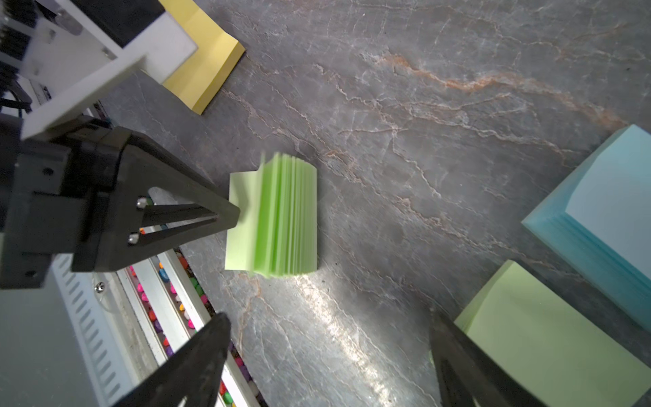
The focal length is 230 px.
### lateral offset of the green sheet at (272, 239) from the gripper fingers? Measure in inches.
Left 1.5 in

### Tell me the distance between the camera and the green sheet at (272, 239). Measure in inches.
Approx. 6.0 in

